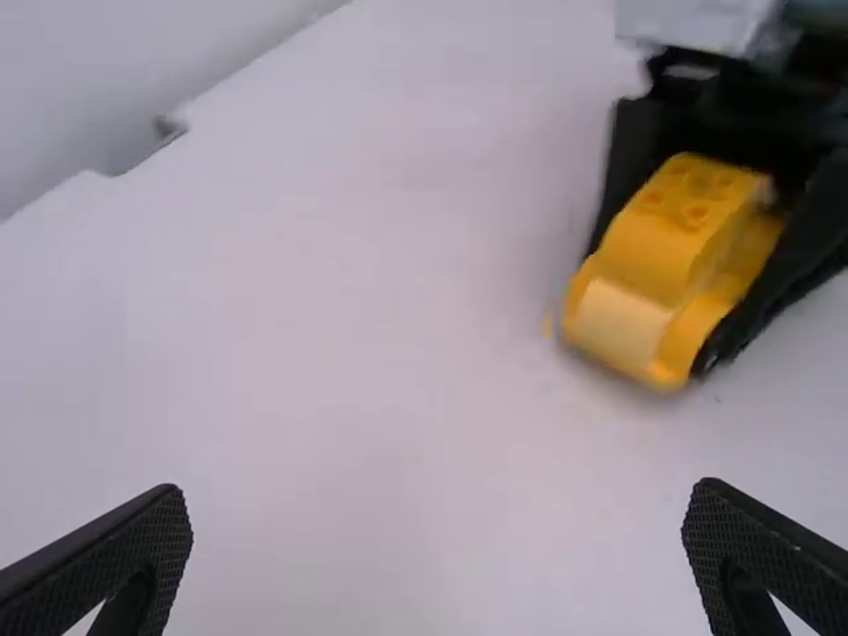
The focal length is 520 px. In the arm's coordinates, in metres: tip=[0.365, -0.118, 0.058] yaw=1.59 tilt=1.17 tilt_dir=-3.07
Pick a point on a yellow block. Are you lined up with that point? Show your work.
Yellow block: at (681, 255)
Where the gripper would land, going straight down: (478, 618)
Error right in the image ≈ 0.078 m
Error up in the image ≈ 0.093 m
Image right, in the arm's axes = (cos(yaw), sin(yaw)) = (cos(1.59), sin(1.59)) = (-0.019, 1.000)
Image up, in the arm's axes = (-sin(yaw), cos(yaw)) = (-1.000, -0.019)
Move = error right × image right + error up × image up = 0.078 × (-0.019, 1.000) + 0.093 × (-1.000, -0.019) = (-0.094, 0.076) m
Goal = tip + move = (0.365, -0.118) + (-0.094, 0.076) = (0.271, -0.042) m
Length of the move = √((-0.094)² + 0.076²) = 0.121 m
Lined up (within 0.02 m)? 0.121 ≥ 0.02, so no
